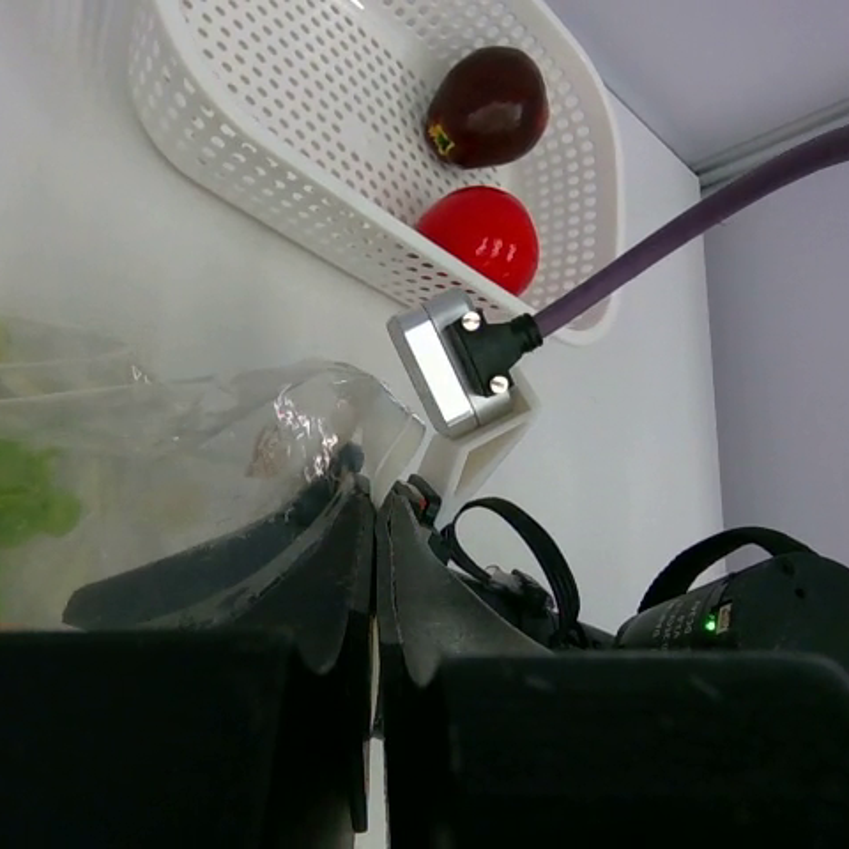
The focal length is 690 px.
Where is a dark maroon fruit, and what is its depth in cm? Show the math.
Pixel: (487, 115)
Endpoints: (426, 117), (545, 97)
Span in the image = √((545 − 426)² + (117 − 97)²) = 121 px
Actual span ≈ 8.0 cm
Distance = focal length × actual span ÷ span in the image = 690 × 8.0 ÷ 121 = 45.6 cm
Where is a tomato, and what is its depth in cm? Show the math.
Pixel: (478, 221)
Endpoints: (442, 198), (537, 261)
Span in the image = √((537 − 442)² + (261 − 198)²) = 114 px
Actual span ≈ 7.1 cm
Distance = focal length × actual span ÷ span in the image = 690 × 7.1 ÷ 114 = 43.0 cm
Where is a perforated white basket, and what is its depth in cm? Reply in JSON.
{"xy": [289, 105], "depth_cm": 41.1}
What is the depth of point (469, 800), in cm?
3.1
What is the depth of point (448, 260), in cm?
35.9
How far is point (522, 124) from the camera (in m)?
0.46
